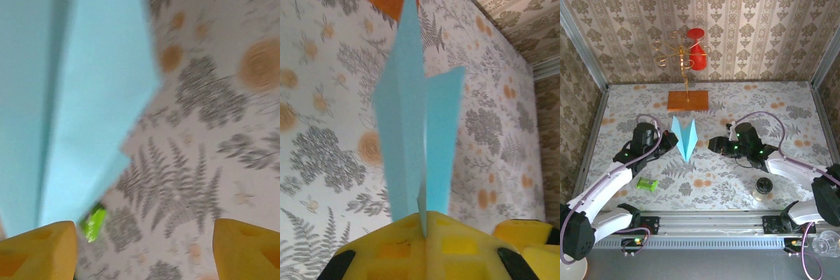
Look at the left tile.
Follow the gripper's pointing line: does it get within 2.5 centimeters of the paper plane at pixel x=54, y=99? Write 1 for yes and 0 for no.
0
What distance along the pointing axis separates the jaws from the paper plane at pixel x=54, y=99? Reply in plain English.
9.0 centimeters ahead.
